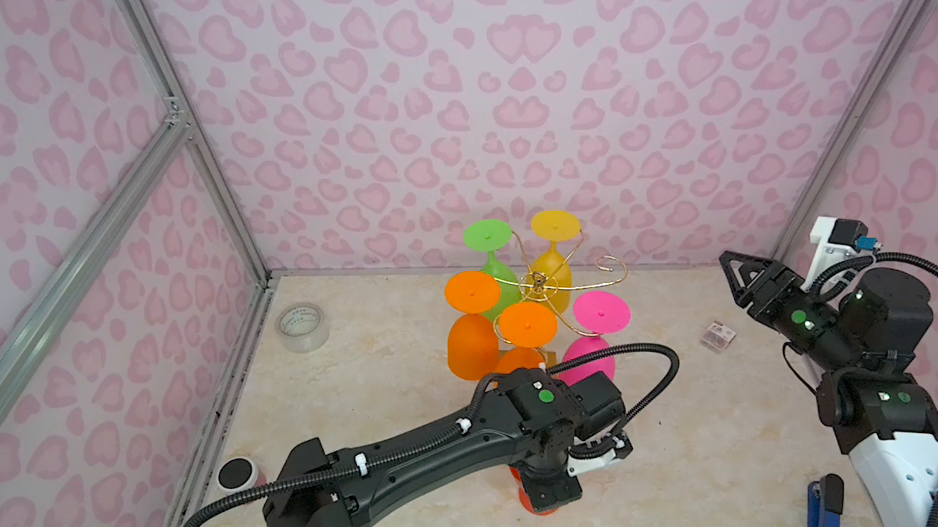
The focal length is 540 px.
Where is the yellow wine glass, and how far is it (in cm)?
(550, 287), 76.6 cm
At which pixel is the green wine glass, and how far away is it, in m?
(491, 236), 0.823 m
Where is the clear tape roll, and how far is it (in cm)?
(302, 328), 112.5 cm
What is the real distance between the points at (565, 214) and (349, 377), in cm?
56.1
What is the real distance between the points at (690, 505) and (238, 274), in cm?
102.4
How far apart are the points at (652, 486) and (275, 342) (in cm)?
77.5
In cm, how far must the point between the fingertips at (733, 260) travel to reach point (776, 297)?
11.0
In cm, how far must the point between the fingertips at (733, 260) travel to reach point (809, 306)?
12.4
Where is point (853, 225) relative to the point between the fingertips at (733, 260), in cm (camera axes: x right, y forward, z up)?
8.2, -11.1, 2.7
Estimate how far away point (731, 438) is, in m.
0.968
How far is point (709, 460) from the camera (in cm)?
93.6
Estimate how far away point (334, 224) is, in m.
1.165
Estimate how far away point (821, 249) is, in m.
0.607
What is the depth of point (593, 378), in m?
0.614
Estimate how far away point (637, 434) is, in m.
0.971
